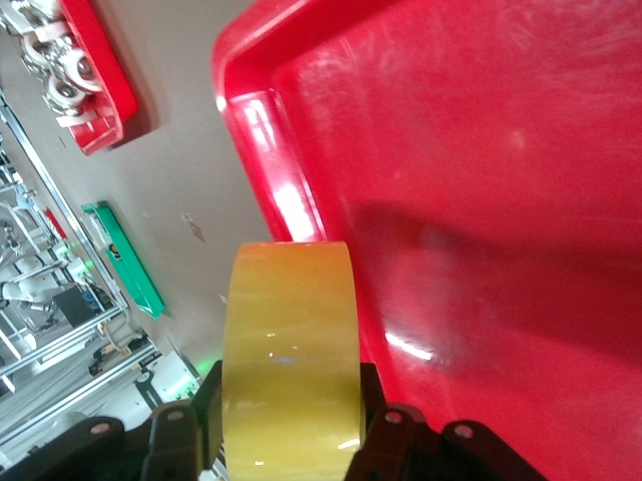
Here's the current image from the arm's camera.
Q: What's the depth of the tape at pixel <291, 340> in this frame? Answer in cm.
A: 13.1 cm
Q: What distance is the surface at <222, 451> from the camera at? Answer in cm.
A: 17.3 cm
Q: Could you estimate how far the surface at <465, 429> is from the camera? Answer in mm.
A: 106 mm
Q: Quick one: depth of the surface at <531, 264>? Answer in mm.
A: 166 mm
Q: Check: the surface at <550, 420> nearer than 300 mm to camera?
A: yes
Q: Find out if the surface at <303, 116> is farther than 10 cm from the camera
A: yes
